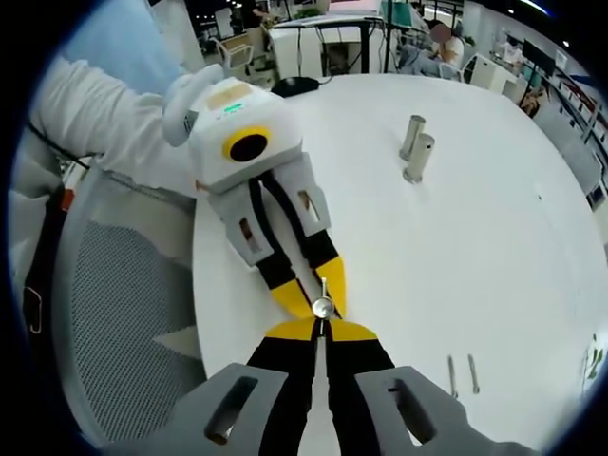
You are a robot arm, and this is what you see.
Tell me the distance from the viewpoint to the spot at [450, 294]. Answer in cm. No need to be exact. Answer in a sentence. In this image, the depth of the spot at [450, 294] is roughly 16 cm.
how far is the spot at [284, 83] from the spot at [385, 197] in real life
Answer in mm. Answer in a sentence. A straight line from the spot at [385, 197] to the spot at [284, 83] would be 334 mm long.
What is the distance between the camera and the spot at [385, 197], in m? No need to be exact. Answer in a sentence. The spot at [385, 197] appears at a camera distance of 0.22 m.
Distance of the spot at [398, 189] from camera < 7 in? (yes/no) No
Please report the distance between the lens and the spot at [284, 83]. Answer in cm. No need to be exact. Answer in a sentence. The depth of the spot at [284, 83] is 34 cm.
